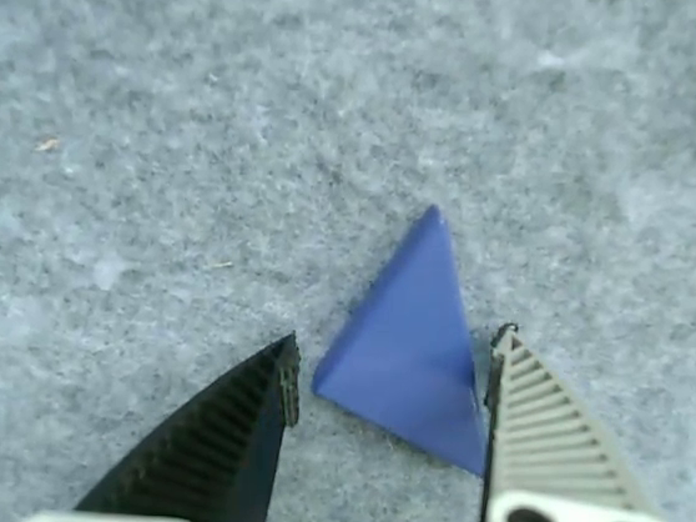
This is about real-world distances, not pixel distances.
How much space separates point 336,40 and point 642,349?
0.306ft

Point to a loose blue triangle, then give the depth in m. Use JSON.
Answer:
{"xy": [415, 370], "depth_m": 0.117}

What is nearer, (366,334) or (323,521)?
(366,334)

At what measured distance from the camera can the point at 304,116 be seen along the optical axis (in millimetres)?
108

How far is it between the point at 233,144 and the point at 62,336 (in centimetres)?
5.8

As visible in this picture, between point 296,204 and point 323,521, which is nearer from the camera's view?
point 296,204

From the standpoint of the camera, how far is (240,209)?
0.375 feet

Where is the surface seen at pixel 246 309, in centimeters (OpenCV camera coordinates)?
(-2.2, 1.0, 12.2)

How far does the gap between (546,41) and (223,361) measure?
0.092 m

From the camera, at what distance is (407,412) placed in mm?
121

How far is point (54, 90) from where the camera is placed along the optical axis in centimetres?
10.5

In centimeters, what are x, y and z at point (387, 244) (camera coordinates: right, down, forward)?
(0.8, -0.4, 11.8)

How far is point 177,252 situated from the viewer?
4.61 inches

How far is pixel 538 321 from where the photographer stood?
0.125m

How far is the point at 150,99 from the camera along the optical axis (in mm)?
106

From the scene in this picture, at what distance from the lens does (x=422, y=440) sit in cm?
12.3

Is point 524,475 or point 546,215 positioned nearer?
point 524,475
